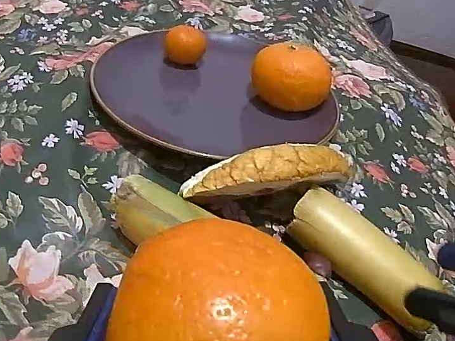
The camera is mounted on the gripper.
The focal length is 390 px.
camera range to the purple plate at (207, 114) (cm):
28
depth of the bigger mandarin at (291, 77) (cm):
27
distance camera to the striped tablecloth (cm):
Not found.
